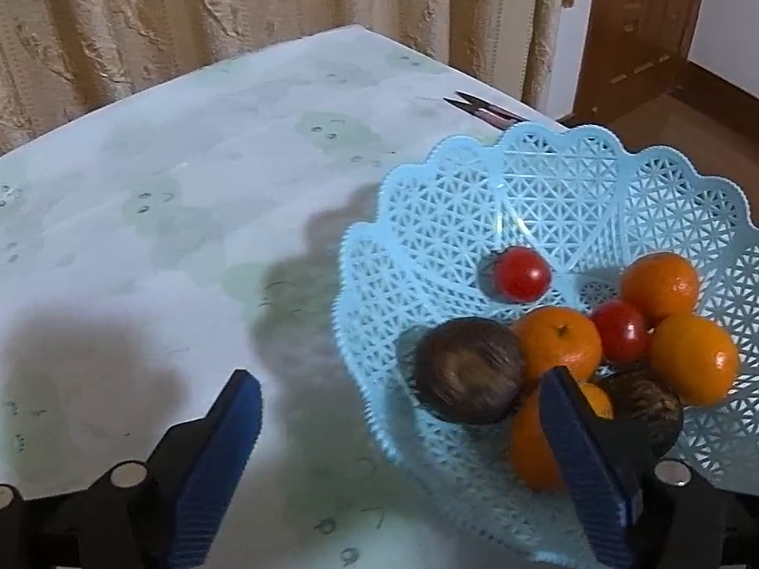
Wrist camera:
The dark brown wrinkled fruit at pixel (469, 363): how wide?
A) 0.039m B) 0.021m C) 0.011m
A) 0.039m
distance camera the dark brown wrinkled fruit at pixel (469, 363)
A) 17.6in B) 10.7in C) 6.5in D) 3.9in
C) 6.5in
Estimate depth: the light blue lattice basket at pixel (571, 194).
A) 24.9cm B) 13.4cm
A) 24.9cm
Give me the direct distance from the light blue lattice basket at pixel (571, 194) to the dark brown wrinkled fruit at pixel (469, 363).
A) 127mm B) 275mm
A) 127mm
